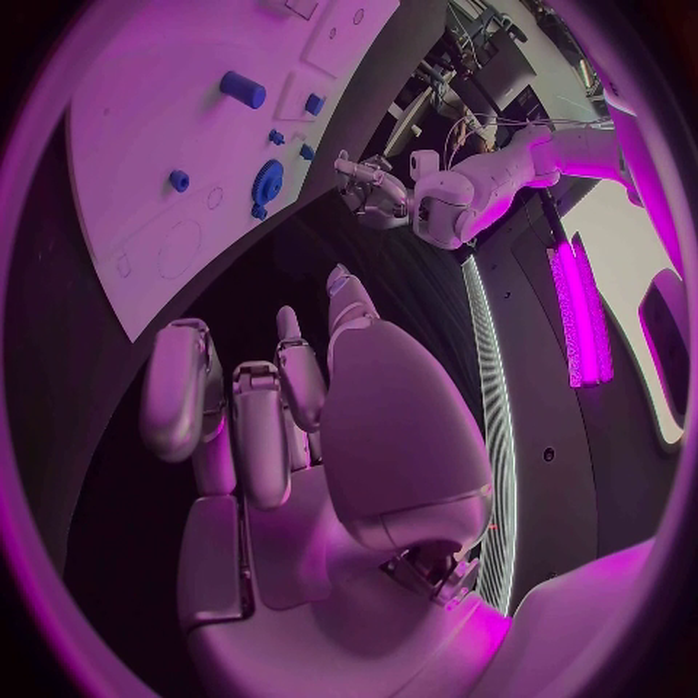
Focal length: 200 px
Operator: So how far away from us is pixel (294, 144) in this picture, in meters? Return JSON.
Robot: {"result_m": 0.239}
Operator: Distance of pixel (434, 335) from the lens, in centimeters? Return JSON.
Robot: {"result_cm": 122.0}
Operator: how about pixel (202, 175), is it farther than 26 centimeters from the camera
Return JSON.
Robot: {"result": false}
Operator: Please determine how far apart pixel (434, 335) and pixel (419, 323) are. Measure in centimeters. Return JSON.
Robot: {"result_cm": 15.4}
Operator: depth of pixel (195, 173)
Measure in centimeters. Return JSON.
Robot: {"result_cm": 12.0}
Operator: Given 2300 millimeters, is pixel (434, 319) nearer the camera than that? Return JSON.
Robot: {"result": true}
